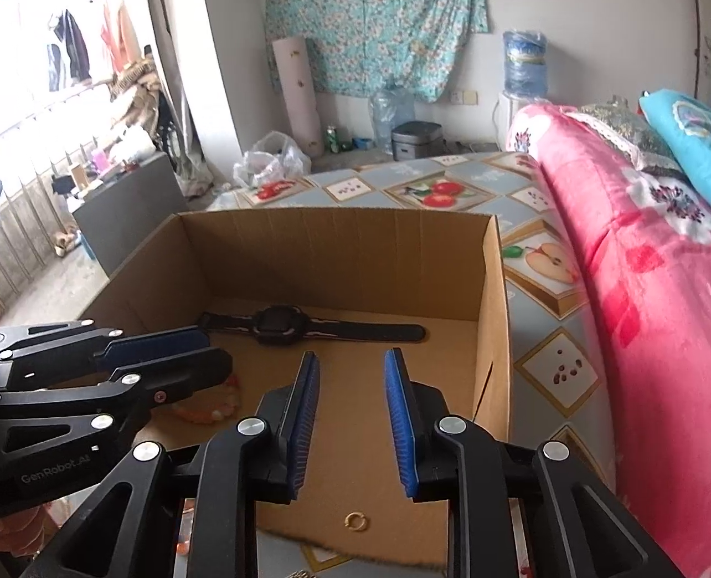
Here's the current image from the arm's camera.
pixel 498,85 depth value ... 165.3 centimeters.
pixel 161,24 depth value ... 119.6 centimeters.
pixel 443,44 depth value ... 155.8 centimeters.
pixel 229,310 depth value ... 35.8 centimeters.
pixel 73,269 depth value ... 151.7 centimeters.
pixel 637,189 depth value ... 38.3 centimeters.
